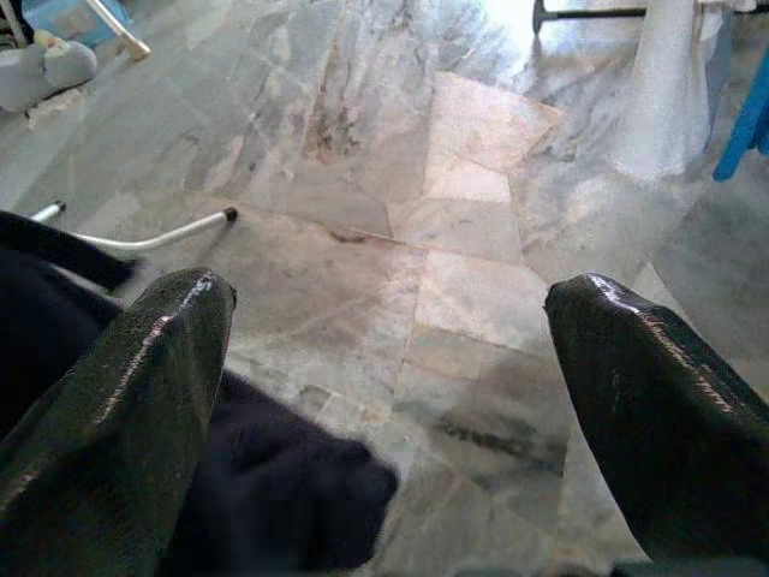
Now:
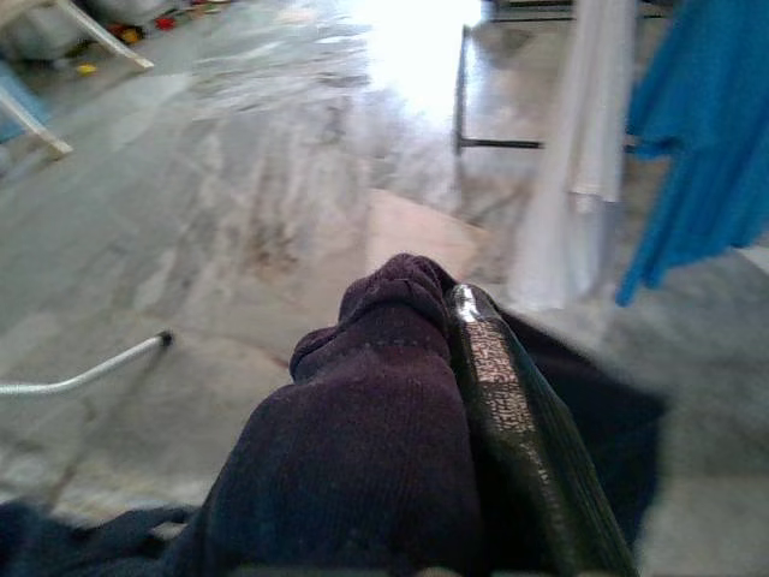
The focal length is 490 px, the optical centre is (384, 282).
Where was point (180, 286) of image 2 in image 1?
[246, 169]
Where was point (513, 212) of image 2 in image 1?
[593, 89]
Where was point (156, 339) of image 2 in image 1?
[222, 215]
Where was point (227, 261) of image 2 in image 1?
[291, 146]
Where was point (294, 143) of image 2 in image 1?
[362, 31]
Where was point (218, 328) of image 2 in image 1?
[279, 206]
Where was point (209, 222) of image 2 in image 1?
[275, 111]
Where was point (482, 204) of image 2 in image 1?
[558, 83]
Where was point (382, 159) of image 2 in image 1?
[452, 41]
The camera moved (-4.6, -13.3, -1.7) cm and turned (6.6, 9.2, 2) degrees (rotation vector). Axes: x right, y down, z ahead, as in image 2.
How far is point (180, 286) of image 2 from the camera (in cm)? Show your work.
In image 1: (246, 169)
Lens distortion: small
Corrected for the turn = (246, 169) rotated by (-6.6, -9.2, -2) degrees = (157, 229)
Parallax in y = 229 − 286 = -57 px
Pixels from centre = 229 − 282 = -53 px
Depth = (focal length × move down − pixels from centre × move ahead) / parallax = (490 × (-13.3) − (-53) × (-1.7)) / (-57) = (-6517 − 90.1) / (-57) = -6607.1 / (-57) = 115.9 cm
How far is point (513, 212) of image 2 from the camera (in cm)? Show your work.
In image 1: (593, 89)
Lens distortion: small
Corrected for the turn = (593, 89) rotated by (-6.6, -9.2, -2) degrees = (494, 154)
Parallax in y = 154 − 212 = -58 px
Pixels from centre = 154 − 282 = -128 px
Depth = (focal length × move down − pixels from centre × move ahead) / parallax = (490 × (-13.3) − (-128) × (-1.7)) / (-58) = (-6517 − 217.6) / (-58) = -6734.6 / (-58) = 116.1 cm
